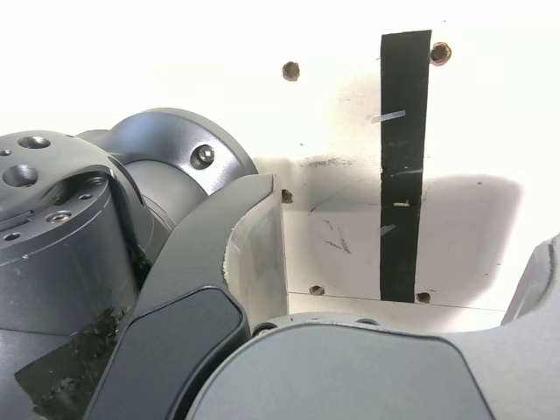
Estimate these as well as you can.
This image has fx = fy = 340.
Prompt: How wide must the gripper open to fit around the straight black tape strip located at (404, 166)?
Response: 2.0 cm

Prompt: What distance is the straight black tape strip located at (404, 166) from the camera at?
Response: That's 17.2 cm.

